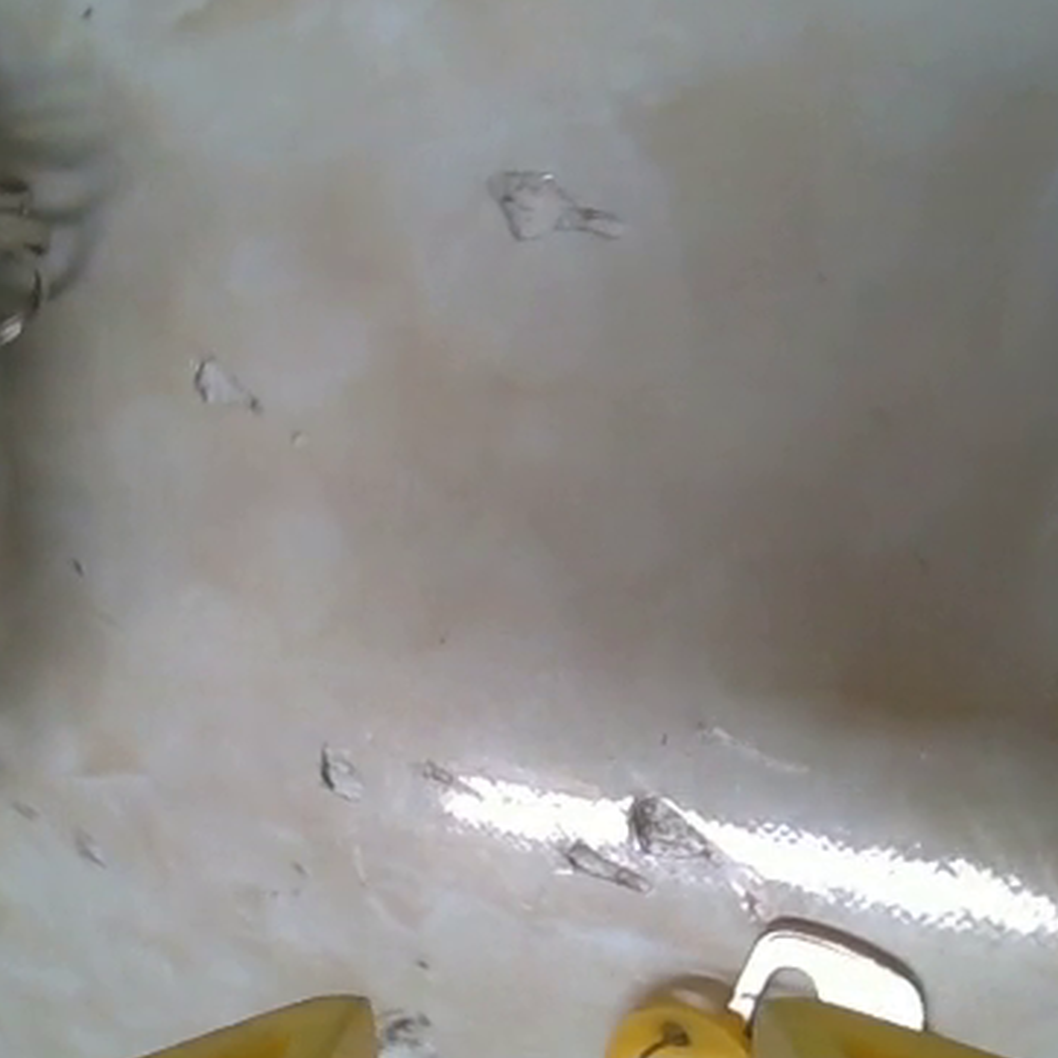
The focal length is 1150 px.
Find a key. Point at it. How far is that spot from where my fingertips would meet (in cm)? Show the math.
Where the fingertips would meet: at (566, 1051), depth ≈ 9.3 cm
Key: at (828, 971), depth ≈ 12.8 cm
Forward = object depth − fingertip depth = 12.8 − 9.3 = 3.5 cm
Right of the fingertips ≈ 3.0 cm
Down from the fingertips ≈ 0.4 cm
Straight-line distance = √(forward² + right² + down²) = √(3.5² + 3.0² + 0.4²) = 4.6 cm
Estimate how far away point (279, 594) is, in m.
0.155
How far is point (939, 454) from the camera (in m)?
0.113
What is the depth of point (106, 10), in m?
0.148
